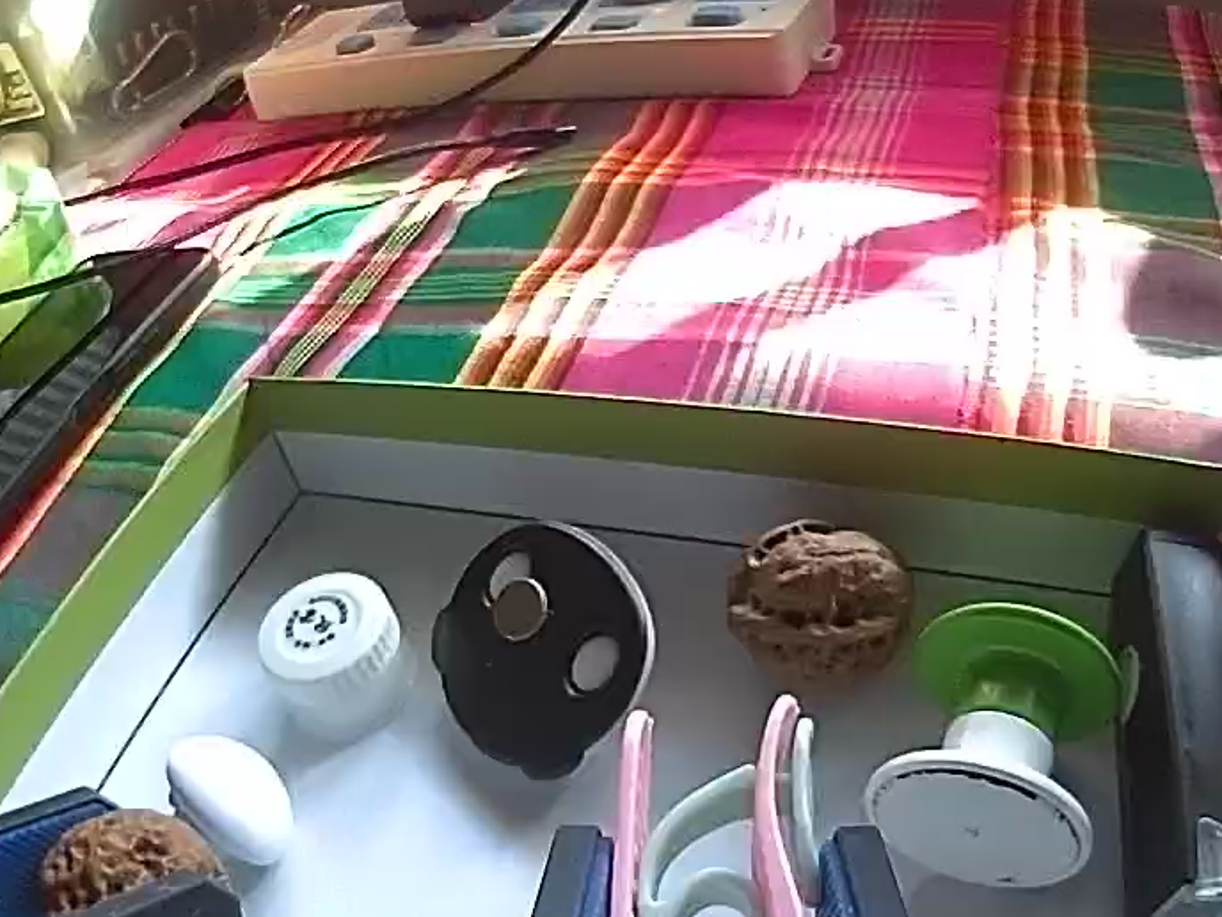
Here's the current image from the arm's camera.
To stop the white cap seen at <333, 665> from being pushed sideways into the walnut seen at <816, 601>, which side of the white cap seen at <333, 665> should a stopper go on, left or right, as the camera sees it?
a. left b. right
b

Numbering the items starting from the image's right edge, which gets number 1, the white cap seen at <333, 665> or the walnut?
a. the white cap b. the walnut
b

